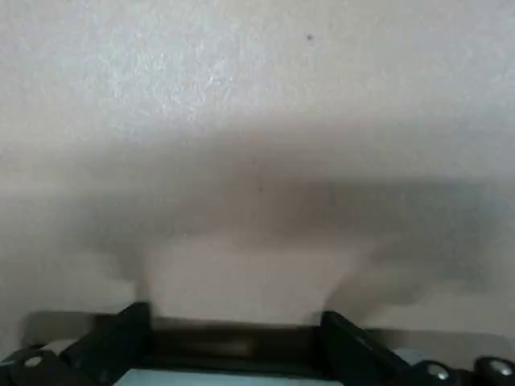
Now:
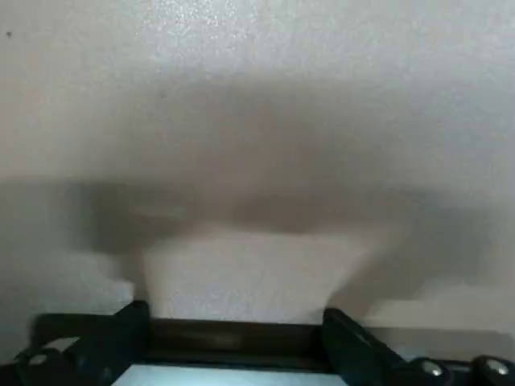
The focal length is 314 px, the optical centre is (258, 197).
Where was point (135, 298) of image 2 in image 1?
on the gripper
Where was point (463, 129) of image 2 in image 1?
out of view
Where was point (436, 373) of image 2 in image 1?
on the gripper
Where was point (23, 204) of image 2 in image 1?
out of view
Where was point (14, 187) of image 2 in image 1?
out of view
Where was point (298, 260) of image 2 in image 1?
out of view
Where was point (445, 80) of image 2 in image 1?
out of view
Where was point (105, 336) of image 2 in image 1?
on the gripper
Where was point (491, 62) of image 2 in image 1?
out of view
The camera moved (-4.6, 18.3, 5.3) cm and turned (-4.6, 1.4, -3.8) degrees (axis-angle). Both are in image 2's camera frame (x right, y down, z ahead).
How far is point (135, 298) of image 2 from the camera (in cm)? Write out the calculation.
Same point in image 1: it moves with the camera, so can't triangulate
Depth ≈ 13.2 cm
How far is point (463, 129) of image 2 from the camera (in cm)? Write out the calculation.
Same point in image 1: out of view, so can't triangulate
Depth ≈ 10.6 cm
